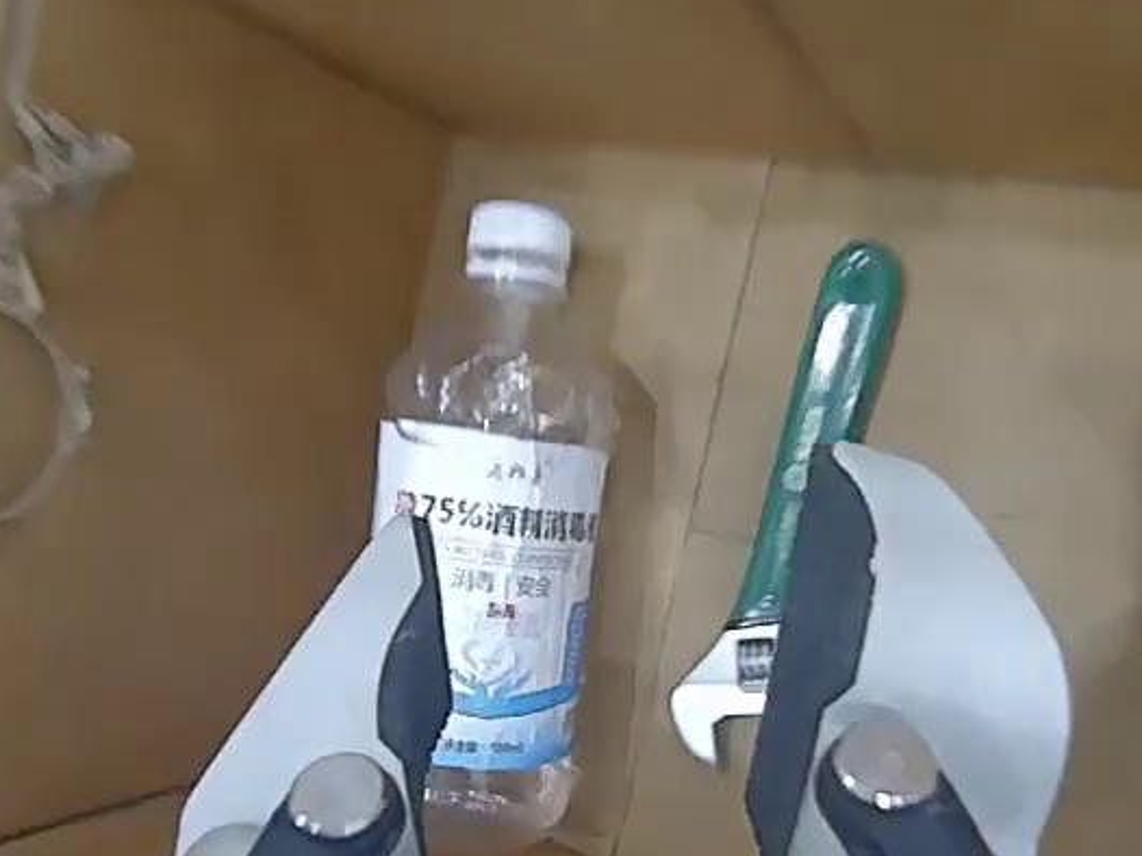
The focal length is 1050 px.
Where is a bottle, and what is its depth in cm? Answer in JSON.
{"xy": [496, 476], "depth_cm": 27.3}
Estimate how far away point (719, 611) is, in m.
0.309
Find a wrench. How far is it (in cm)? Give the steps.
Position in the image: (819, 366)
Opposite edges: (697, 757), (883, 247)
Apparent size = √((883 - 697)² + (757 - 247)²) = 543 px
Physical size ≈ 15.3 cm
Distance = focal length × physical size / apparent size = 1050 × 15.3 / 543 = 29.6 cm
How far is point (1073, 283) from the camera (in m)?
0.263
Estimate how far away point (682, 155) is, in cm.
30.6
